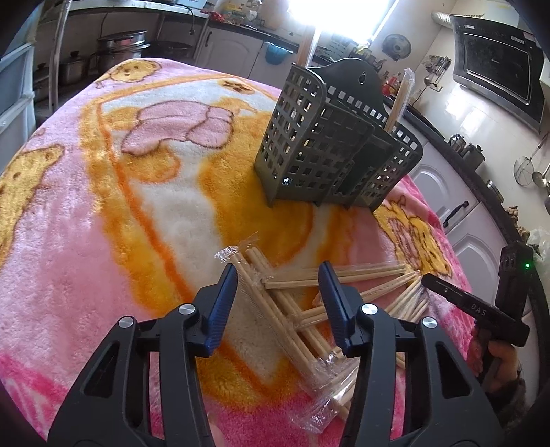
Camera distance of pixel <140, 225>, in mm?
Approximately 131 millimetres.

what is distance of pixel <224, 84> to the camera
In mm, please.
394 millimetres from the camera.

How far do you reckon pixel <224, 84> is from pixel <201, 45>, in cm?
That's roughly 116.3 centimetres.

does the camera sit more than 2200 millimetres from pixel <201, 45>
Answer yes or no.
no

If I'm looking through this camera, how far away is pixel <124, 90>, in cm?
That's 24.0 centimetres.

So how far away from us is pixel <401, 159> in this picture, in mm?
Estimated at 204 millimetres.

